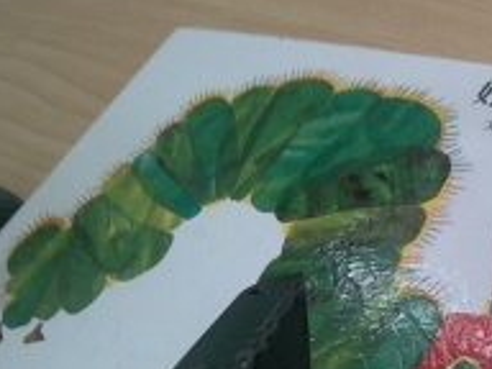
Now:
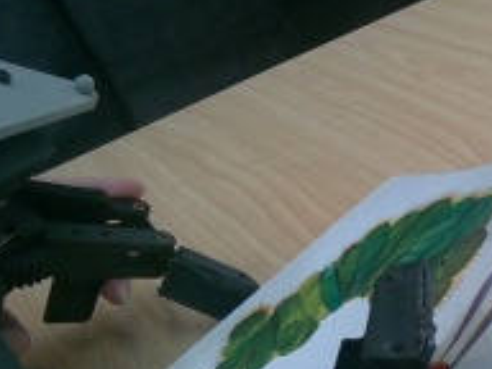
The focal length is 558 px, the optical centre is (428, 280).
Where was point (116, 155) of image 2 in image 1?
out of view
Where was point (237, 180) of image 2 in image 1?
out of view
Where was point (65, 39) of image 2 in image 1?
out of view
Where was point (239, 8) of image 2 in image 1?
out of view
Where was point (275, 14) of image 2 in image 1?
out of view
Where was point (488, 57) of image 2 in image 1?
out of view
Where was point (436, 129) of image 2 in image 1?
out of view
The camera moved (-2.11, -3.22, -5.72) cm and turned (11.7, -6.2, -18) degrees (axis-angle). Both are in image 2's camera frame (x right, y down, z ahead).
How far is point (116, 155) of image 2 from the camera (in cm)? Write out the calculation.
Match in image 1: out of view, so can't triangulate
Depth by eye ≈ 41.7 cm
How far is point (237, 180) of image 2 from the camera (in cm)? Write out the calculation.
Match in image 1: out of view, so can't triangulate
Depth by eye ≈ 35.7 cm
